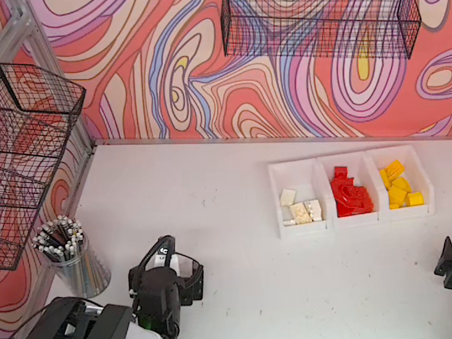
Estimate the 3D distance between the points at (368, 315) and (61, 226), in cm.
62.3
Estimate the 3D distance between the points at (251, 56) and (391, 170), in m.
0.444
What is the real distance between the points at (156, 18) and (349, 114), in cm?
54.7
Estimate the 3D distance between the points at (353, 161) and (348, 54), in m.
0.261
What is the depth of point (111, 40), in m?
1.056
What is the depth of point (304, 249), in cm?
101.8
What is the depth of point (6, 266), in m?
0.700
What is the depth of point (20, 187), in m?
0.730
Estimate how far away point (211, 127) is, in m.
1.262
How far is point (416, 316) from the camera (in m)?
0.918
